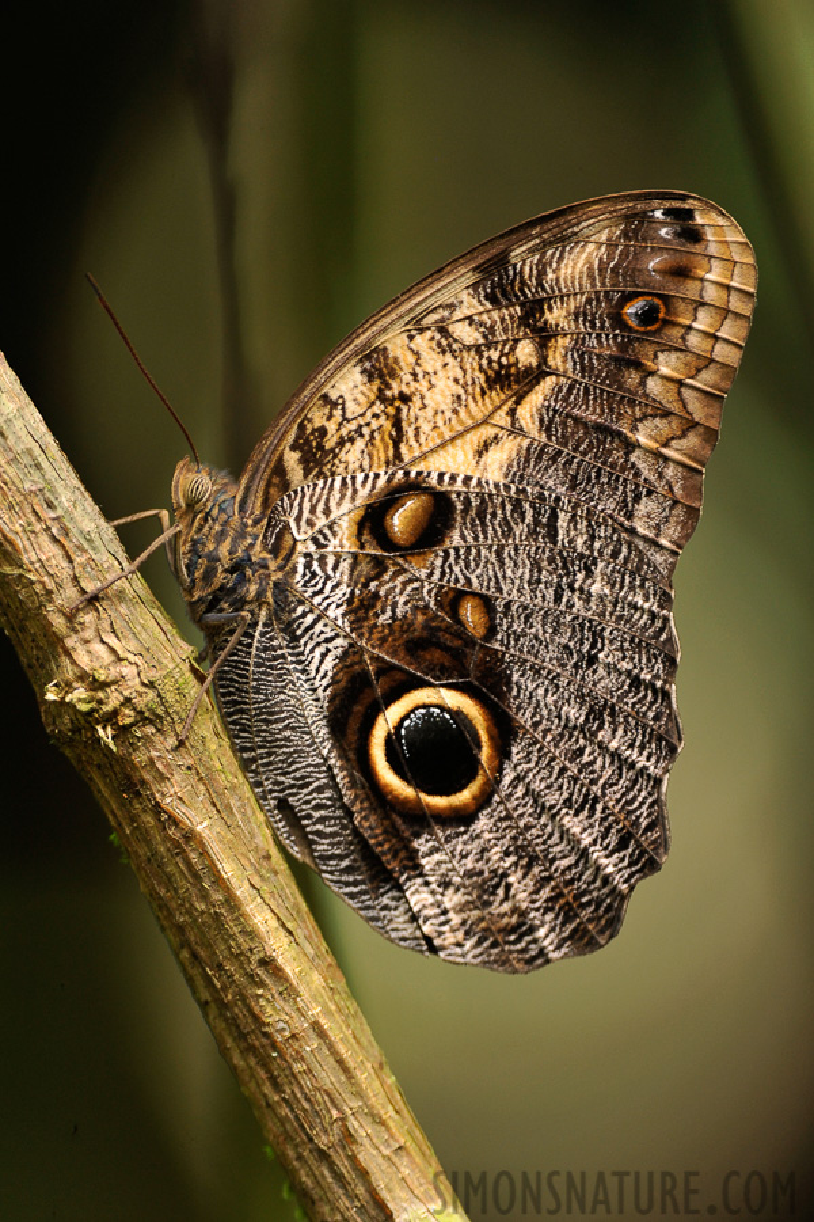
The actual length of the owl butterfly at (482, 577) is close to 81mm.
